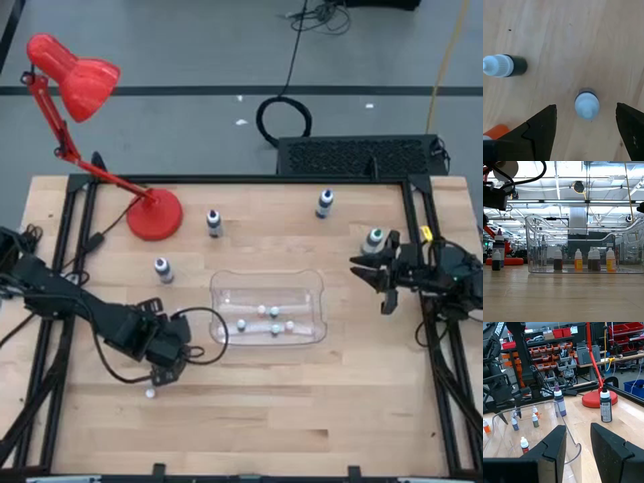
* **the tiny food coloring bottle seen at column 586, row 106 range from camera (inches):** 4
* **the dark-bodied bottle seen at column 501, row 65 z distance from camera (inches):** 4
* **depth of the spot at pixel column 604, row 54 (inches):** 5
